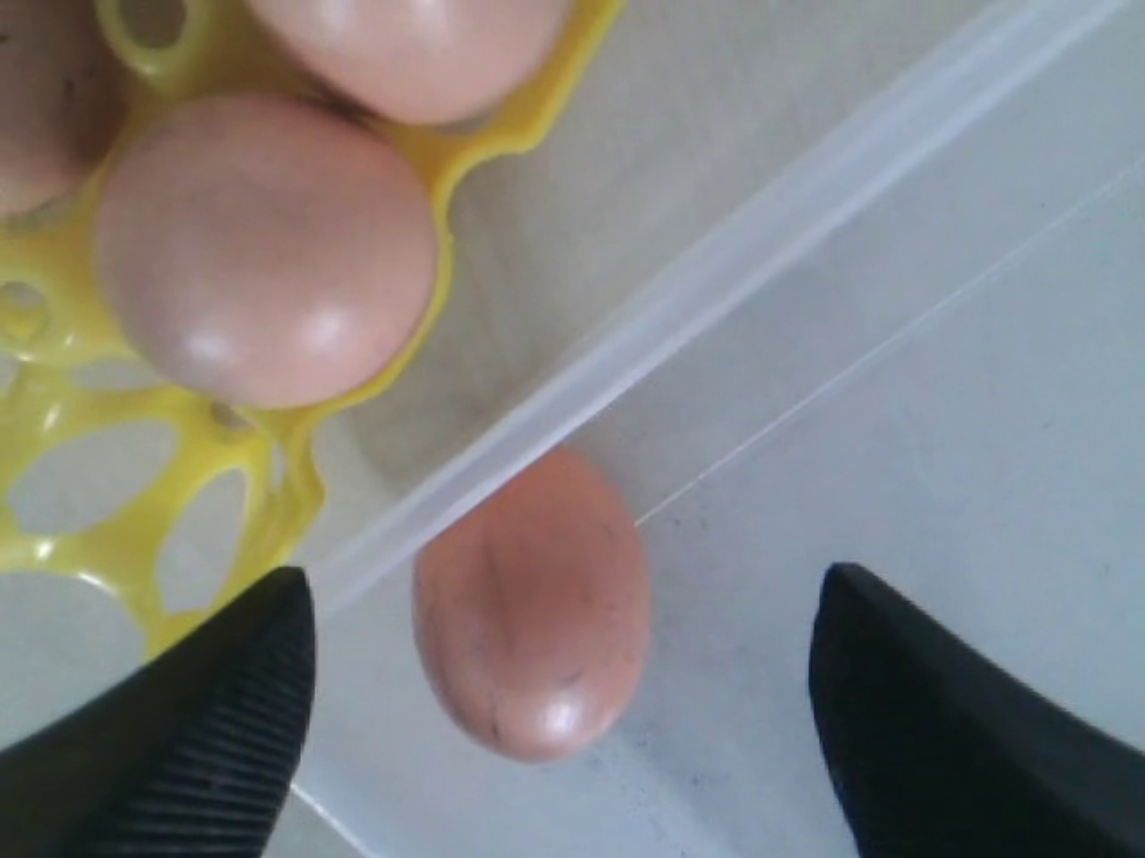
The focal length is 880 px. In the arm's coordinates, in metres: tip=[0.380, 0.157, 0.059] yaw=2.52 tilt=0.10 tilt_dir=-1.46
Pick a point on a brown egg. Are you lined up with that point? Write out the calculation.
Brown egg: pixel (530, 590)
Going straight down, the gripper lands at: (572, 558)
Offset right in the image ≈ -0.006 m
Offset up in the image ≈ -0.004 m
Image right, in the arm's axes = (cos(yaw), sin(yaw)) = (cos(2.52), sin(2.52)) = (-0.813, 0.582)
Image up, in the arm's axes = (-sin(yaw), cos(yaw)) = (-0.582, -0.813)
Move = offset right · image right + offset up · image up = -0.006 · (-0.813, 0.582) + (-0.004) · (-0.582, -0.813) = (0.007, 0.000) m
Target = tip + move = (0.380, 0.157) + (0.007, 0.000) = (0.387, 0.157) m
Distance to move = √(0.007² + 0.000²) = 0.007 m
Lined up (within 0.02 m)? 0.007 < 0.02, so yes
